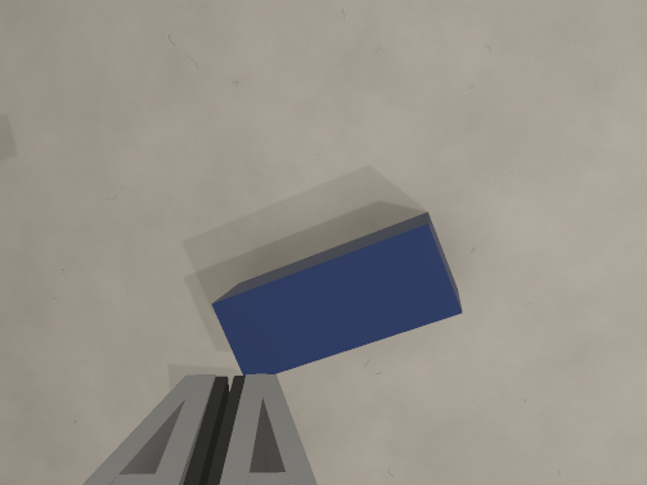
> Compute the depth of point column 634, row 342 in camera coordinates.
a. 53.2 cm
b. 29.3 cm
b
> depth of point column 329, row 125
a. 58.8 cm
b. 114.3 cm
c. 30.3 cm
c
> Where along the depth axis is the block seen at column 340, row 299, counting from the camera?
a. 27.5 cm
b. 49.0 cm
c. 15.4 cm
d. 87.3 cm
a
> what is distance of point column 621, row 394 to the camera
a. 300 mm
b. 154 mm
a
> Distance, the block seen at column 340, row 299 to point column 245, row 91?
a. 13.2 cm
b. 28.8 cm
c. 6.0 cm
a
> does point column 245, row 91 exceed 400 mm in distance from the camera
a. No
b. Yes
a
